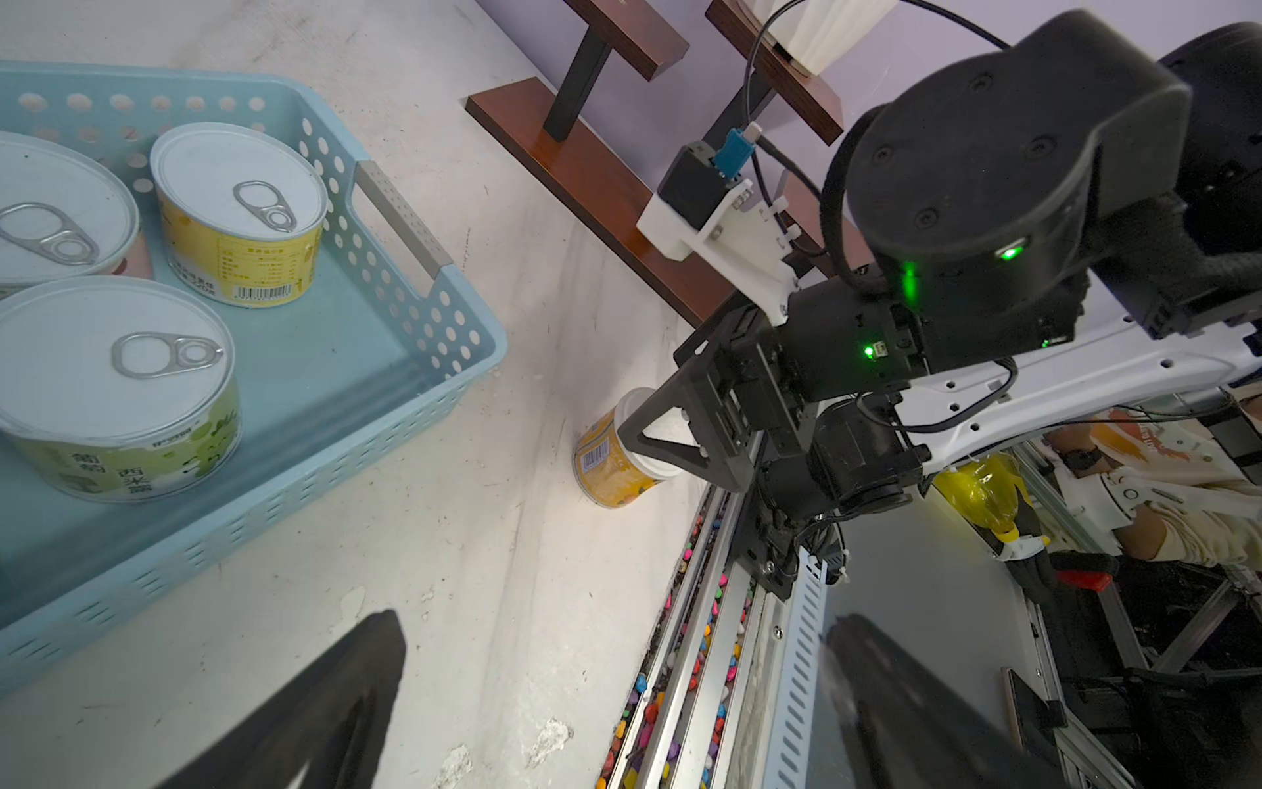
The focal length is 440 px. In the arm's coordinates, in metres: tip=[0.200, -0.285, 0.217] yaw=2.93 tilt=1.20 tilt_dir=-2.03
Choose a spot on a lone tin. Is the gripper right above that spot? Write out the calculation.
Lone tin: pixel (608, 464)
Spot straight below the gripper: (414, 710)
Gap right in the image ≈ 0.087 m
Gap up in the image ≈ 0.138 m
Image right, in the arm's axes = (cos(yaw), sin(yaw)) = (cos(2.93), sin(2.93)) = (-0.978, 0.210)
Image up, in the arm's axes = (-sin(yaw), cos(yaw)) = (-0.210, -0.978)
Move = gap right * image right + gap up * image up = 0.087 * (-0.978, 0.210) + 0.138 * (-0.210, -0.978) = (-0.114, -0.117) m
Target = tip + move = (0.200, -0.285) + (-0.114, -0.117) = (0.086, -0.402) m
Length of the move = sqrt((-0.114)^2 + (-0.117)^2) = 0.163 m
Lined up (within 0.02 m)? 0.163 >= 0.02, so no
